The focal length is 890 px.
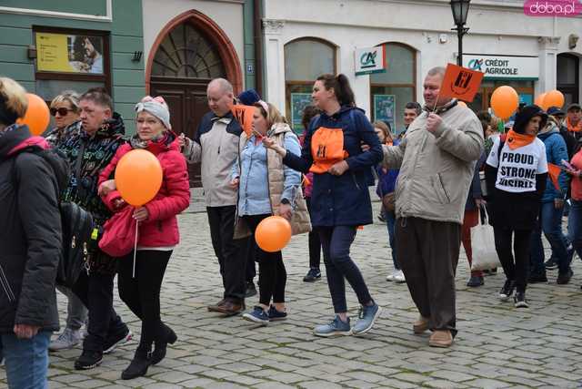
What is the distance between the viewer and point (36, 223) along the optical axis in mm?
3635

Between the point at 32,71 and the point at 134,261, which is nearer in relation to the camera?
the point at 134,261

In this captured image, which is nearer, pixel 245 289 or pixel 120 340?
pixel 120 340

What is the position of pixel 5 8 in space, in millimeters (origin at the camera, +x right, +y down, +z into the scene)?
(-5725, -3726, 17812)

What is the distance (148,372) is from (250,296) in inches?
109

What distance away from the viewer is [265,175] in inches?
290

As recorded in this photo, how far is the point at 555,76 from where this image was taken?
27953 millimetres

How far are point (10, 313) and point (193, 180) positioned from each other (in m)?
17.6

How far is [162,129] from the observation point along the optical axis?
5793 millimetres

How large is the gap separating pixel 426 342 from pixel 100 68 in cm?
1460

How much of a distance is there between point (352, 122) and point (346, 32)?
1739cm

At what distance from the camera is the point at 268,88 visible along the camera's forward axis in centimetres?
2223

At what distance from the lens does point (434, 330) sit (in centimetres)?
639

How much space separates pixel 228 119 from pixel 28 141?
4.09 metres

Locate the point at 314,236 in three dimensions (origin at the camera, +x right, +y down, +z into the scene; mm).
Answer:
(247, 446, 9461)

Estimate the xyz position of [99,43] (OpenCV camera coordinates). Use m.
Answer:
(-4.20, -3.31, 19.47)

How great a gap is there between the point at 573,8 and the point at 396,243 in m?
21.7

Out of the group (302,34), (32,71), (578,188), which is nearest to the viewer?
(578,188)

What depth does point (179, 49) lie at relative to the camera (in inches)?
825

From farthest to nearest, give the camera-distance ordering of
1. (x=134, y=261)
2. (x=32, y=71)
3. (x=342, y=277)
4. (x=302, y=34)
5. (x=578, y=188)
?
(x=302, y=34), (x=32, y=71), (x=578, y=188), (x=342, y=277), (x=134, y=261)

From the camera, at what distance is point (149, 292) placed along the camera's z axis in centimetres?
562

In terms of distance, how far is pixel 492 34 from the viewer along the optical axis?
26531 millimetres
